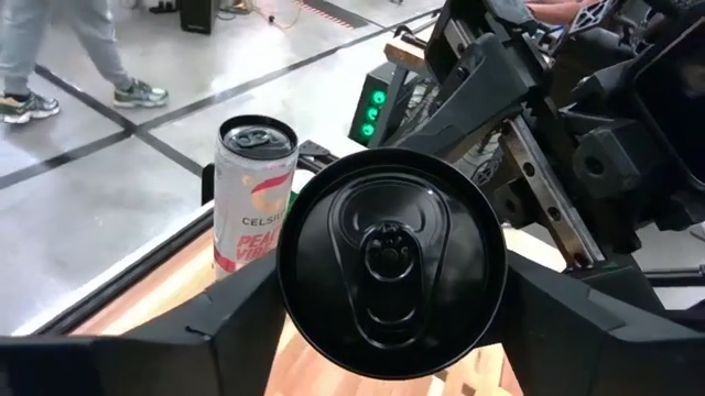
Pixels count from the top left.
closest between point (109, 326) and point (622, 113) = point (622, 113)
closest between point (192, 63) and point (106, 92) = point (106, 92)
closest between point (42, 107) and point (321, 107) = point (42, 107)
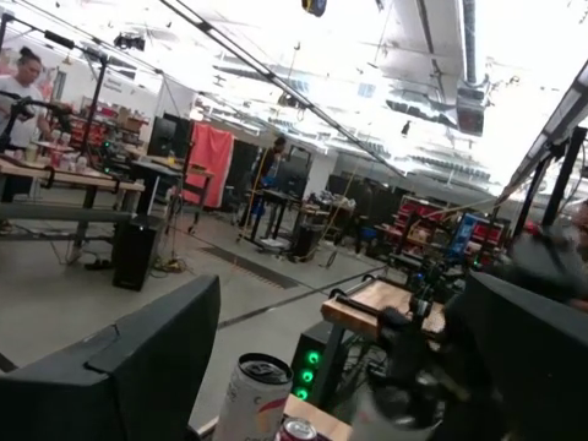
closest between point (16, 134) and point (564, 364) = point (564, 364)
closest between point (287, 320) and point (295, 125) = point (287, 320)
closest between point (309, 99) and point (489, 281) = point (489, 281)
